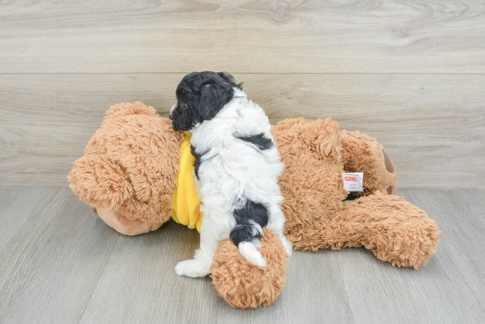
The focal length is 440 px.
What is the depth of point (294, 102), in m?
0.66
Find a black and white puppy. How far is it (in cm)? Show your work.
Pixel: (229, 167)
Opposite edges: (215, 72), (249, 261)
Apparent span = sqrt((249 - 215)^2 + (261 - 72)^2) = 192 px
True span ≈ 22.6 cm
Distance from the camera = focal length * true span / apparent span = 440 * 22.6 / 192 = 51.8 cm
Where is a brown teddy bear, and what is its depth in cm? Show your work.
Pixel: (306, 185)
Opposite edges: (74, 167), (436, 227)
Apparent span = sqrt((436 - 74)^2 + (227 - 167)^2) = 367 px
True span ≈ 47.1 cm
Distance from the camera = focal length * true span / apparent span = 440 * 47.1 / 367 = 56.5 cm
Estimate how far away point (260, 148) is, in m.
0.53
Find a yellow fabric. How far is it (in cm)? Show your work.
Pixel: (186, 190)
Opposite edges: (185, 133), (187, 224)
Apparent span = sqrt((187 - 185)^2 + (224 - 133)^2) = 91 px
True span ≈ 11.6 cm
Distance from the camera = focal length * true span / apparent span = 440 * 11.6 / 91 = 56.1 cm
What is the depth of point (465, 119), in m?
0.68
